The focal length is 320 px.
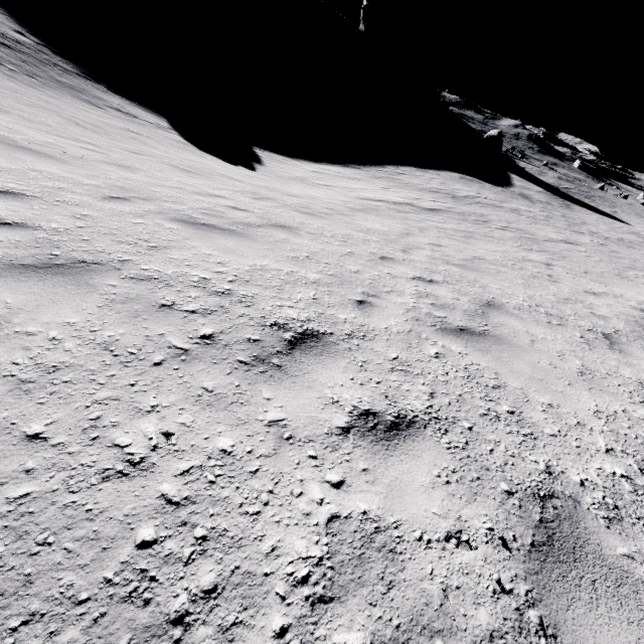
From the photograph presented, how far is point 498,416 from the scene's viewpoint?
2809 millimetres

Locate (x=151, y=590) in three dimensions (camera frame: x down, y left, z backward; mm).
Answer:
(1027, 653, -1233)

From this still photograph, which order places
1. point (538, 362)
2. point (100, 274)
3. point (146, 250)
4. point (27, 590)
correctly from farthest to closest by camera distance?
point (538, 362)
point (146, 250)
point (100, 274)
point (27, 590)

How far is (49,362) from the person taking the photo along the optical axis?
6.28 feet

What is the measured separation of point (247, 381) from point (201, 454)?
0.63m

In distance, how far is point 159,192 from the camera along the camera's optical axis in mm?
6051

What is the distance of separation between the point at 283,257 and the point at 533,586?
4.25 m

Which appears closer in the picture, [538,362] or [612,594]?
[612,594]

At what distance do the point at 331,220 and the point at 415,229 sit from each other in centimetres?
393

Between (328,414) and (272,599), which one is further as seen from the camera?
(328,414)

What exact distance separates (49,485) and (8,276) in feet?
6.25

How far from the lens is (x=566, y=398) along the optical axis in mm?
3391

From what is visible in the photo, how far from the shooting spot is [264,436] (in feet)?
6.45

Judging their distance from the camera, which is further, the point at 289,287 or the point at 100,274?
the point at 289,287

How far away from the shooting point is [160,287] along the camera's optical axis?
2973mm

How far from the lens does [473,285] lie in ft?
21.2

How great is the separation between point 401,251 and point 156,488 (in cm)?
715

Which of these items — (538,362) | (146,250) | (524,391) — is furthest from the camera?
(538,362)

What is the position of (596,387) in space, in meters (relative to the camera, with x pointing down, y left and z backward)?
(0.78, -3.24, -3.81)

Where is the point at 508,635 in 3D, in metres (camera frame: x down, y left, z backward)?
(1.39, -0.83, -1.43)

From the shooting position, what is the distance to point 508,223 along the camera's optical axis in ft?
59.6

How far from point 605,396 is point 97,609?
476 cm

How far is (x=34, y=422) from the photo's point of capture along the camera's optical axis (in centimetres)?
161
